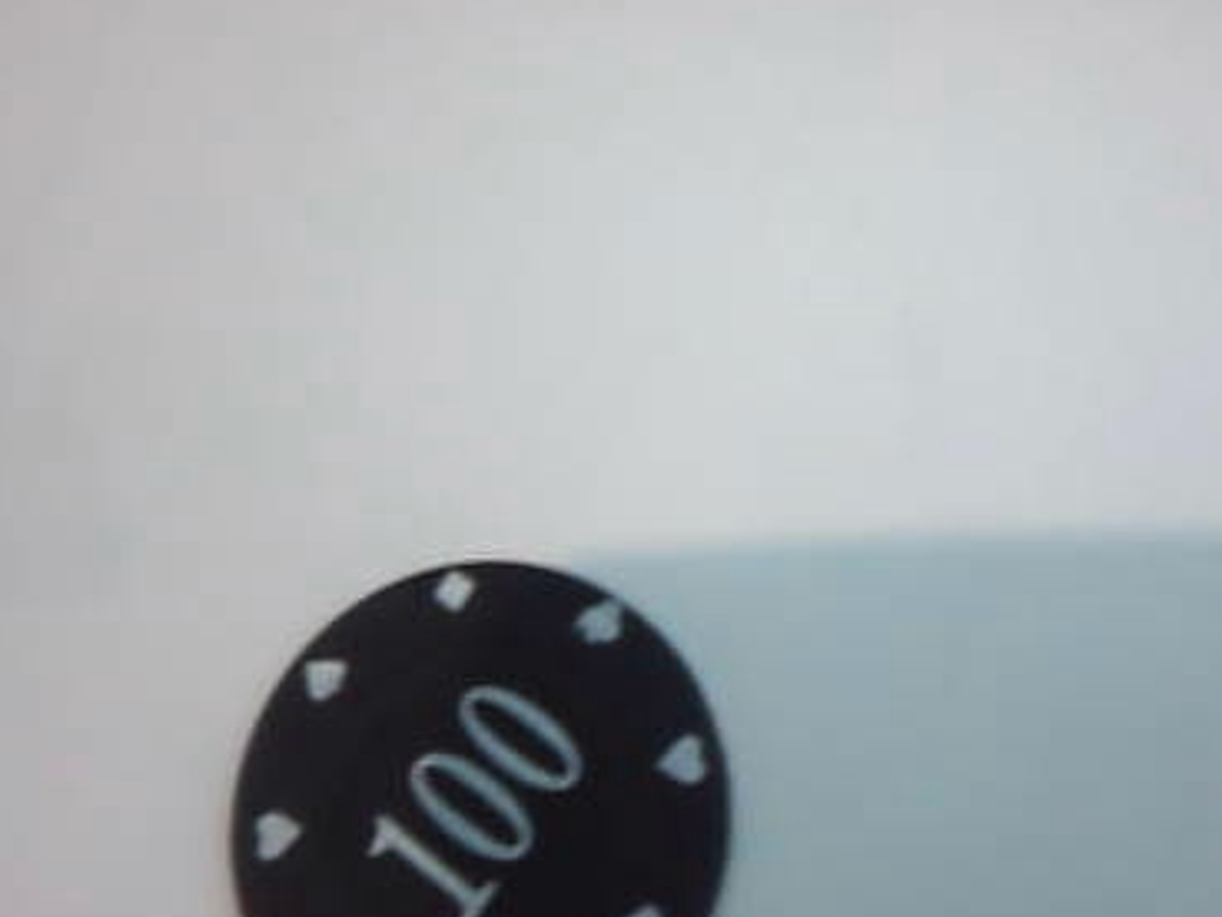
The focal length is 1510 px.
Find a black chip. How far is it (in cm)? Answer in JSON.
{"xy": [479, 805], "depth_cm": 11.1}
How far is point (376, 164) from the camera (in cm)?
13.5
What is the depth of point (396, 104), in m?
0.14
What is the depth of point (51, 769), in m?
0.12
